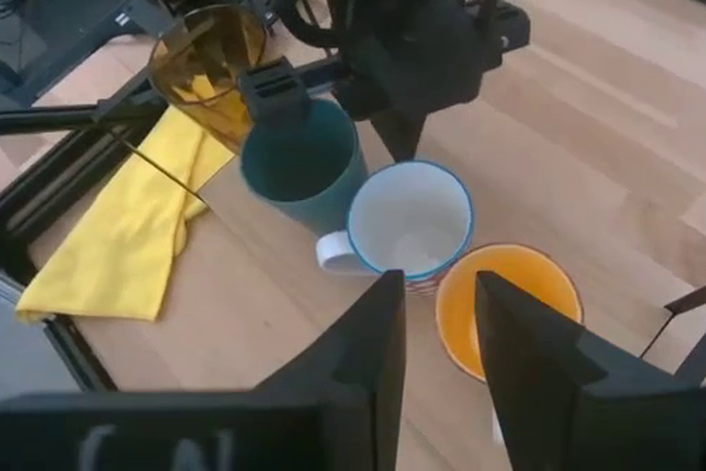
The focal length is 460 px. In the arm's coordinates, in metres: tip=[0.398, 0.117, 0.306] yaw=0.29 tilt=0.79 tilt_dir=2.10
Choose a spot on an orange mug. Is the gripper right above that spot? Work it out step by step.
Orange mug: at (523, 265)
Where the gripper would land: (503, 380)
Gap right in the image ~ 0.023 m
Gap up in the image ~ 0.059 m
Image right, in the arm's axes = (cos(yaw), sin(yaw)) = (cos(0.29), sin(0.29)) = (0.958, 0.286)
Image up, in the arm's axes = (-sin(yaw), cos(yaw)) = (-0.286, 0.958)
Move = gap right * image right + gap up * image up = 0.023 * (0.958, 0.286) + 0.059 * (-0.286, 0.958) = (0.005, 0.063) m
New position = tip + move = (0.398, 0.117) + (0.005, 0.063) = (0.403, 0.180) m
Distance to move = sqrt(0.005**2 + 0.063**2) = 0.063 m
Lined up (within 0.02 m)? 0.063 >= 0.02, so no
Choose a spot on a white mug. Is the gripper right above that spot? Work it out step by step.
White mug: at (410, 222)
Where the gripper would land: (503, 380)
Gap right in the image ~ -0.049 m
Gap up in the image ~ 0.094 m
Image right, in the arm's axes = (cos(yaw), sin(yaw)) = (cos(0.29), sin(0.29)) = (0.958, 0.286)
Image up, in the arm's axes = (-sin(yaw), cos(yaw)) = (-0.286, 0.958)
Move = gap right * image right + gap up * image up = -0.049 * (0.958, 0.286) + 0.094 * (-0.286, 0.958) = (-0.074, 0.076) m
New position = tip + move = (0.398, 0.117) + (-0.074, 0.076) = (0.324, 0.193) m
Distance to move = sqrt((-0.074)**2 + 0.076**2) = 0.106 m
Lined up (within 0.02 m)? 0.106 >= 0.02, so no
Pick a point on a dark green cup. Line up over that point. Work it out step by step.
Dark green cup: at (303, 169)
Where the gripper would land: (503, 380)
Gap right in the image ~ -0.143 m
Gap up in the image ~ 0.156 m
Image right, in the arm's axes = (cos(yaw), sin(yaw)) = (cos(0.29), sin(0.29)) = (0.958, 0.286)
Image up, in the arm's axes = (-sin(yaw), cos(yaw)) = (-0.286, 0.958)
Move = gap right * image right + gap up * image up = -0.143 * (0.958, 0.286) + 0.156 * (-0.286, 0.958) = (-0.182, 0.109) m
New position = tip + move = (0.398, 0.117) + (-0.182, 0.109) = (0.216, 0.226) m
Distance to move = sqrt((-0.182)**2 + 0.109**2) = 0.212 m
Lined up already (within 0.02 m)? 0.212 >= 0.02, so no
